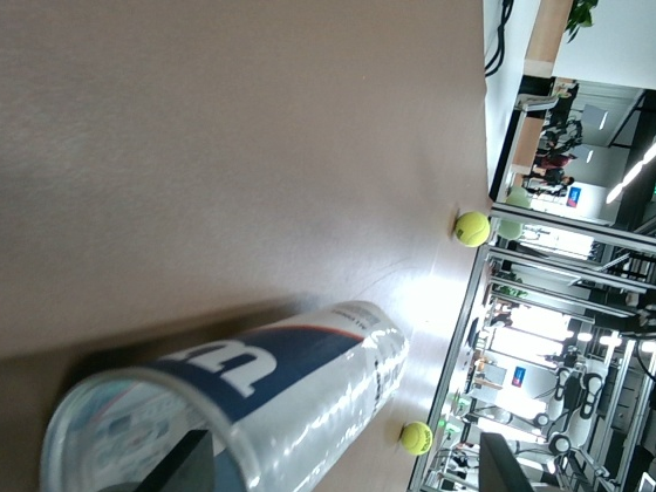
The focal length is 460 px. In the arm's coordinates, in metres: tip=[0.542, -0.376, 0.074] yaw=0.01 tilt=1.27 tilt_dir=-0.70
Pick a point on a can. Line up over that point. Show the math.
Can: pixel (260, 404)
Where the gripper would land: (302, 441)
Offset right in the picture ~ -0.003 m
Offset up in the picture ~ 0.021 m
Picture right, in the arm's axes = (cos(yaw), sin(yaw)) = (cos(0.01), sin(0.01)) = (1.000, 0.010)
Picture up, in the arm's axes = (-sin(yaw), cos(yaw)) = (-0.010, 1.000)
Move = offset right * picture right + offset up * picture up = -0.003 * (1.000, 0.010) + 0.021 * (-0.010, 1.000) = (-0.003, 0.021) m
New position = tip + move = (0.542, -0.376) + (-0.003, 0.021) = (0.539, -0.355) m
Length of the move = sqrt((-0.003)**2 + 0.021**2) = 0.021 m
Lined up already (within 0.02 m)? 0.021 >= 0.02, so no
